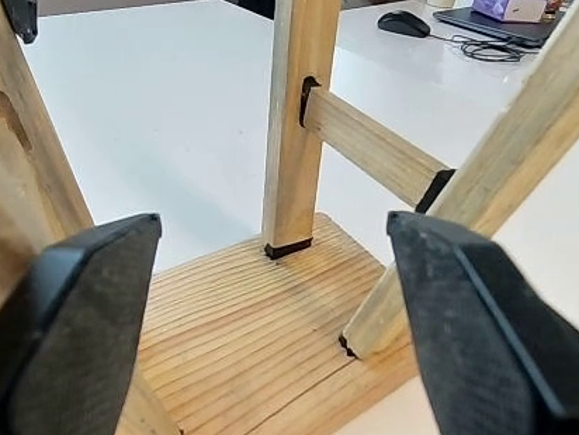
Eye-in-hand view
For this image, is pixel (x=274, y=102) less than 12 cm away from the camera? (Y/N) N
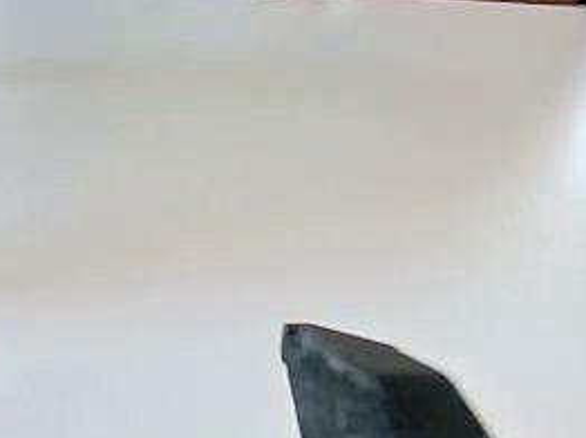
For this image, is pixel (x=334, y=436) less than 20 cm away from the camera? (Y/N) Y
